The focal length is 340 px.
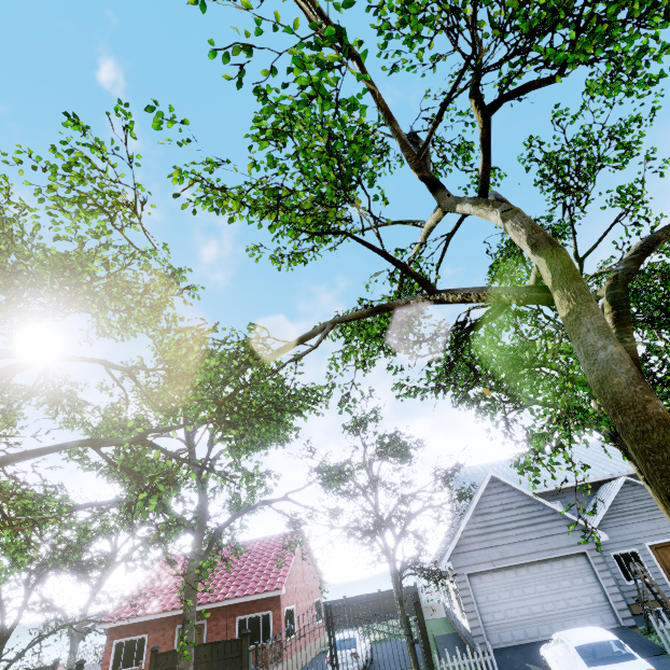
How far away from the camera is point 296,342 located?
8.22m

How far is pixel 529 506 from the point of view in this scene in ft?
51.2

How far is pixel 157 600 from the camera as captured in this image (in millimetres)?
19681

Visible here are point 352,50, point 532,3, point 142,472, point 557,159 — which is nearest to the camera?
point 532,3

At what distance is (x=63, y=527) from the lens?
30.0 feet

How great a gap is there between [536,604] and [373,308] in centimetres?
1508

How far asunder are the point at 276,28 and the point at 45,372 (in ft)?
48.0

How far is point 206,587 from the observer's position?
8.36 m

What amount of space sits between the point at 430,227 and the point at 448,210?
2.21 meters

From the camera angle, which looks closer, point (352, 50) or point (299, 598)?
point (352, 50)

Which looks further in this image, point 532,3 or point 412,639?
point 412,639

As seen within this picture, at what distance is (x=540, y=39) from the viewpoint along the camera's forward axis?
218 inches

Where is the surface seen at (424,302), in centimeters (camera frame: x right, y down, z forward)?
(166, -61, 635)

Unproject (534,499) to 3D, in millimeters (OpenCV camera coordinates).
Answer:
(9081, 7439, 15600)

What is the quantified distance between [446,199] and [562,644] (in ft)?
44.9

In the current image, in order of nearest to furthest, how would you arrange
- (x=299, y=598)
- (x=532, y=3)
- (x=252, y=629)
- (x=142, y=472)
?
(x=532, y=3) → (x=142, y=472) → (x=252, y=629) → (x=299, y=598)

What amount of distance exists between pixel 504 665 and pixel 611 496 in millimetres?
12041

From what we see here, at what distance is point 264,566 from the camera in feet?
68.4

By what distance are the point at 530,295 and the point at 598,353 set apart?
128 centimetres

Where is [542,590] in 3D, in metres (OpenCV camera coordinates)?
(8.47, 10.43, 14.02)

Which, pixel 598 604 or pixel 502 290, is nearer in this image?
pixel 502 290

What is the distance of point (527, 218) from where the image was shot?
513 centimetres

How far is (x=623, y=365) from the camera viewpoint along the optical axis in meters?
3.55
